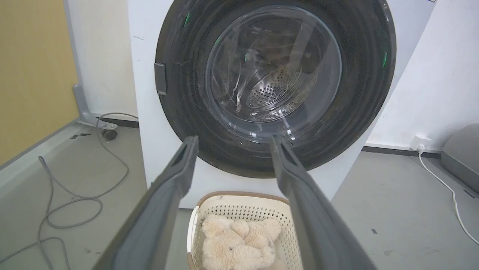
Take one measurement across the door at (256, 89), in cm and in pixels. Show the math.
Real span ≈ 49.0 cm
Edge pixels: (156, 89), (388, 89)
Span in the image = 388 - 156 = 232 px
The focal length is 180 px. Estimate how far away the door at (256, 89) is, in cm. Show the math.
Distance = focal length · real span / span in the image = 180 · 49.0 / 232 = 38.0 cm
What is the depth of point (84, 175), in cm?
72.2
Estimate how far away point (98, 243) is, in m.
0.52
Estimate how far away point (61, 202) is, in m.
0.61
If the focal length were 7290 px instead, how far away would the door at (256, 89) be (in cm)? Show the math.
Distance = focal length · real span / span in the image = 7290 · 49.0 / 232 = 1539.7 cm
